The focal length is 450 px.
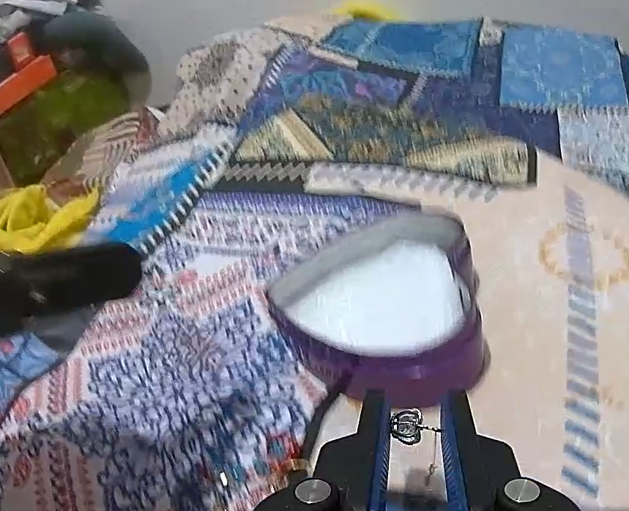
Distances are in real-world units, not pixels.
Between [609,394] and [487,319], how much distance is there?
6.8 centimetres

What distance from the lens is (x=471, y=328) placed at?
0.532 ft

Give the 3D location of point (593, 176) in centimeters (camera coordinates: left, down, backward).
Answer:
(-30.7, -9.6, -43.3)

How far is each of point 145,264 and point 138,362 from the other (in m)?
0.080

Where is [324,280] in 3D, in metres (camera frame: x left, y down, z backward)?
(-0.005, 0.012, -0.223)

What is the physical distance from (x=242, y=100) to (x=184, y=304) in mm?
401

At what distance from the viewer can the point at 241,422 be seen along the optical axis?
191 mm

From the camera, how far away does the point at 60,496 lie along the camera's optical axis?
0.165 metres

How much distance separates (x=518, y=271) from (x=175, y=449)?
18.9 cm

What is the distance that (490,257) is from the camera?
228 mm

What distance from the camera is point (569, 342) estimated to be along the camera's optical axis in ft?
0.549

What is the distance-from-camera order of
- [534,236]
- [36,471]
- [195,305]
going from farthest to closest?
[195,305]
[534,236]
[36,471]

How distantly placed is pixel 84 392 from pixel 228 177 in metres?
0.203

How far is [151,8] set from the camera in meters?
1.489

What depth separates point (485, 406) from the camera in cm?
15.8

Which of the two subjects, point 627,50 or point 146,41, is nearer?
point 627,50

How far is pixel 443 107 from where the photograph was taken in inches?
22.91

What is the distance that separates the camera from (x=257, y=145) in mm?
373

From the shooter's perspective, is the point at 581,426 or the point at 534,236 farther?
the point at 534,236

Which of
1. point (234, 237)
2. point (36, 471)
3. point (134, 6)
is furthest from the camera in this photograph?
point (134, 6)

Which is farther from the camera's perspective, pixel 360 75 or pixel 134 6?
pixel 134 6

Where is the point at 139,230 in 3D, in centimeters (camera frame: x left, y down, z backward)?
(13.7, -2.1, -33.4)

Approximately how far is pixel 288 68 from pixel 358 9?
0.910 m
